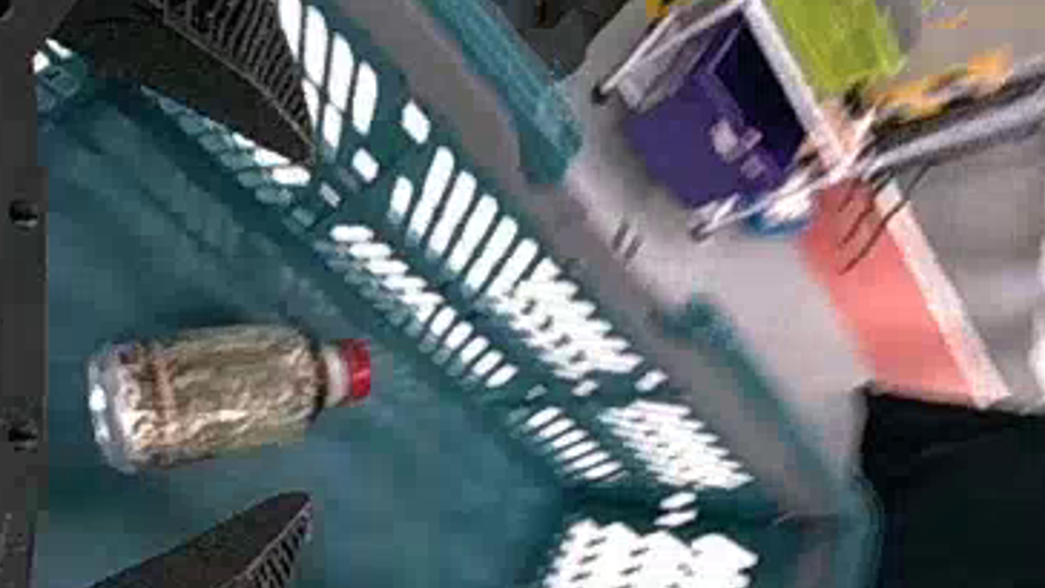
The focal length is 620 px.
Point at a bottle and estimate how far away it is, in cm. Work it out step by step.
Position in the image: (213, 391)
Opposite edges: (220, 328), (241, 447)
Size in the image = √((241 - 220)² + (447 - 328)²) = 121 px
True size ≈ 6.2 cm
Distance from the camera = focal length × true size / size in the image = 620 × 6.2 / 121 = 31.8 cm
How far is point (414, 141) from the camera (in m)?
0.272
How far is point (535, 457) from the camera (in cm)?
48.7
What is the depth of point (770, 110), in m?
1.745
